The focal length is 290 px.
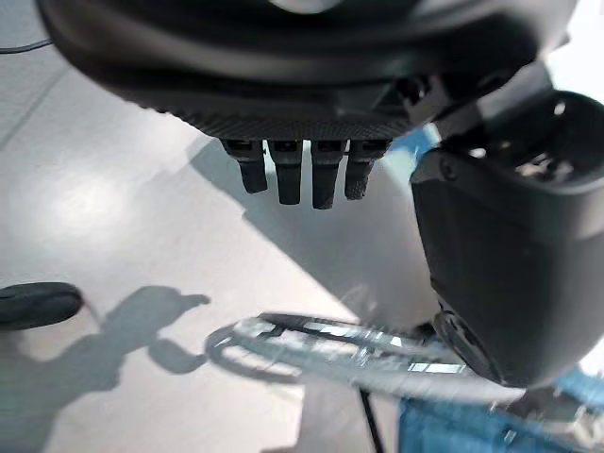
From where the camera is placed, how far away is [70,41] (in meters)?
0.042

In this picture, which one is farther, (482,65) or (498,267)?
(498,267)

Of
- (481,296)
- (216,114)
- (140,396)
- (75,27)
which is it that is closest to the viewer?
(75,27)

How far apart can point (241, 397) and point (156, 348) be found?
226 mm

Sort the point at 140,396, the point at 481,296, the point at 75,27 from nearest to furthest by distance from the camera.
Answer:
1. the point at 75,27
2. the point at 481,296
3. the point at 140,396

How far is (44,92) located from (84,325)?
446 mm

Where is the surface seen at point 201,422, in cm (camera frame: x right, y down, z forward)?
(-24.0, 39.4, 61.1)

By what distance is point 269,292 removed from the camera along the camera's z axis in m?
0.732

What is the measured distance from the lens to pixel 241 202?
71.8cm

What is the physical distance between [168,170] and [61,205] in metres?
0.199

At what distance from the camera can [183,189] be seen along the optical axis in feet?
2.124

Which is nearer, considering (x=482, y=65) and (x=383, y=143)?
(x=482, y=65)

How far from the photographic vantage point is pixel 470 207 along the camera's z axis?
0.072 m

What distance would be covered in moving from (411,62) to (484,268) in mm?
57

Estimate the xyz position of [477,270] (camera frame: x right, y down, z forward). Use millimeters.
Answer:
(46, 10, 81)

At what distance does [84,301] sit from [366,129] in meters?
0.655

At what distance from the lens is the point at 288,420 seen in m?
0.733

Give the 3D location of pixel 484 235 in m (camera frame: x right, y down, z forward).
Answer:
(0.043, 0.000, 0.072)

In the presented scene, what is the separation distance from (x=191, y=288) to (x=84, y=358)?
0.212m

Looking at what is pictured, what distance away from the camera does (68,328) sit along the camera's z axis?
0.518m

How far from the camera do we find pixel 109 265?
0.559m

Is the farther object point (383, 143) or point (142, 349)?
point (142, 349)

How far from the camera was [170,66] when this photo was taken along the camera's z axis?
0.155 feet
